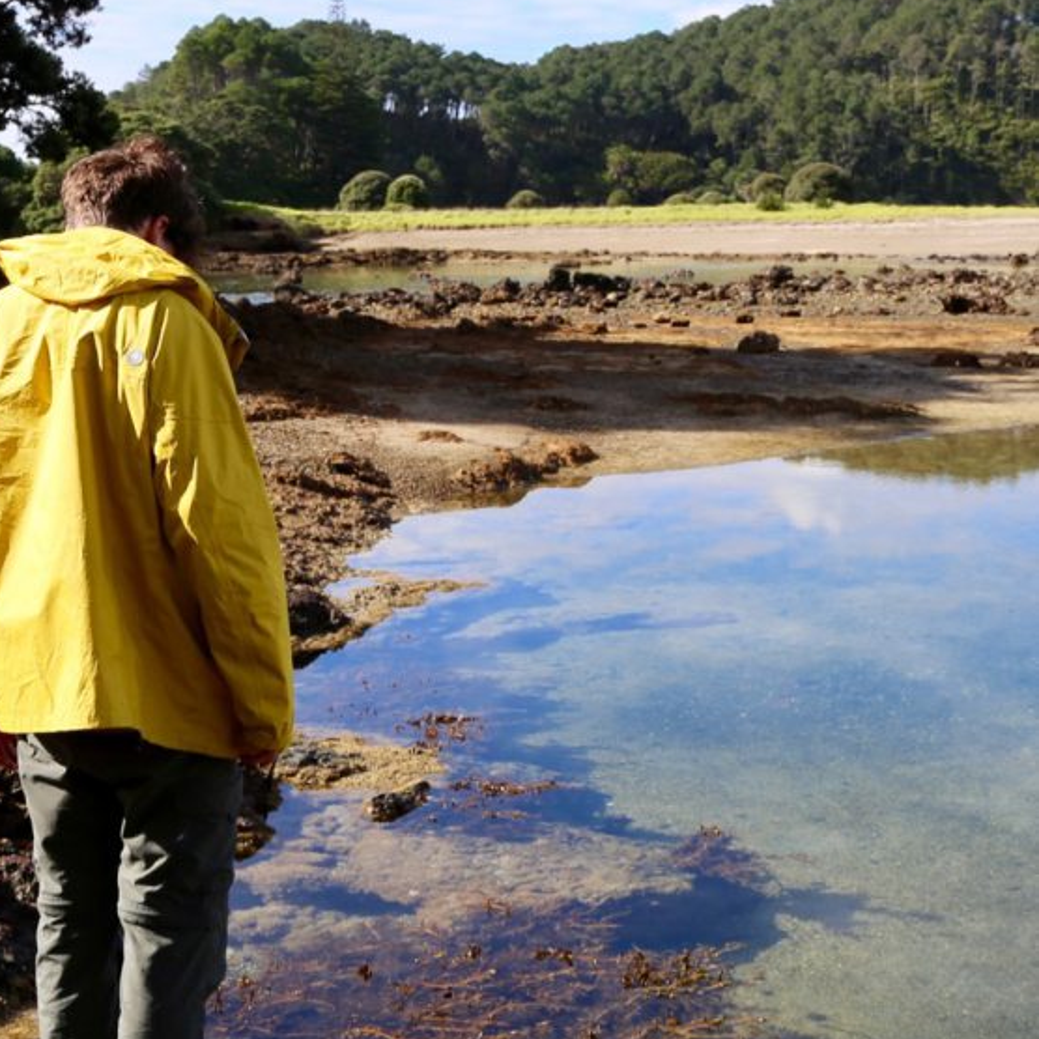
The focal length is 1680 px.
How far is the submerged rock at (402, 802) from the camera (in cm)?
562.1
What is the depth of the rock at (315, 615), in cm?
803.9
